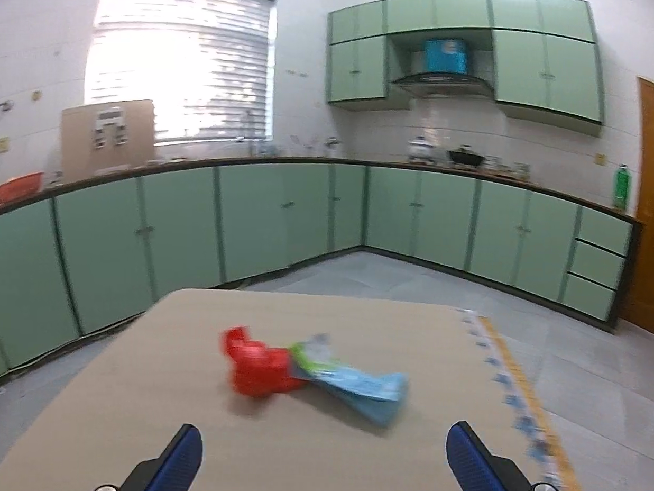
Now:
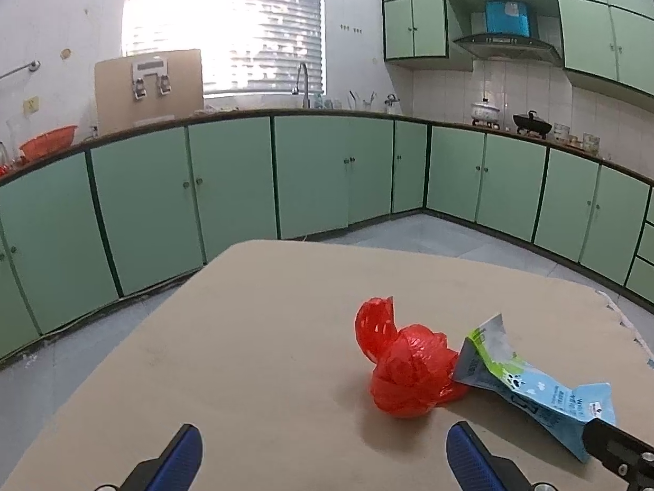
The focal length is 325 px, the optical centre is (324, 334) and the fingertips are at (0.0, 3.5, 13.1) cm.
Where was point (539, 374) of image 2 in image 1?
[350, 370]
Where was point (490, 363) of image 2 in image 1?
[306, 363]
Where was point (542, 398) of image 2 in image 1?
[347, 384]
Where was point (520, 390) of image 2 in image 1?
[329, 380]
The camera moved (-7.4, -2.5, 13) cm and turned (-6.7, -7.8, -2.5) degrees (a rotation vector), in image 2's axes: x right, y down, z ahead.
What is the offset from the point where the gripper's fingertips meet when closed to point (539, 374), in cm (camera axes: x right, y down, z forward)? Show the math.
In image 1: (350, 370)
Lens distortion: too large to triangulate
Depth ≈ 18.3 cm
Right of the camera ≈ 14.4 cm
Down from the camera ≈ 2.7 cm
Offset = (right, down, depth) - fingertips = (14.4, 2.7, 18.3) - (0.0, 3.5, 13.1) = (14.4, -0.8, 5.2) cm
Between the fingers? no
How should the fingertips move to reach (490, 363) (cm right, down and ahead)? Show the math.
In image 1: (306, 363)
Lens distortion: too large to triangulate
Depth ≈ 17.5 cm
Right of the camera ≈ 9.9 cm
Down from the camera ≈ 1.7 cm
Offset = (right, down, depth) - fingertips = (9.9, 1.7, 17.5) - (0.0, 3.5, 13.1) = (9.9, -1.8, 4.4) cm
Between the fingers? no
